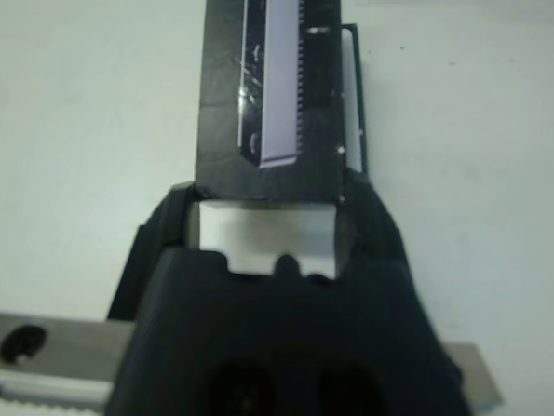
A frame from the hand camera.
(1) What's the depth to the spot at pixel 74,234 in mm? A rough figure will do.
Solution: 132
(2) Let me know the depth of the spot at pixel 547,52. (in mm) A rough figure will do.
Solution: 162
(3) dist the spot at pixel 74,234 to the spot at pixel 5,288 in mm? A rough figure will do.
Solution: 39
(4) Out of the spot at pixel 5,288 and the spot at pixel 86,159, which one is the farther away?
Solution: spot at pixel 86,159
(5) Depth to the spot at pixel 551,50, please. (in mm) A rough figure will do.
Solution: 162
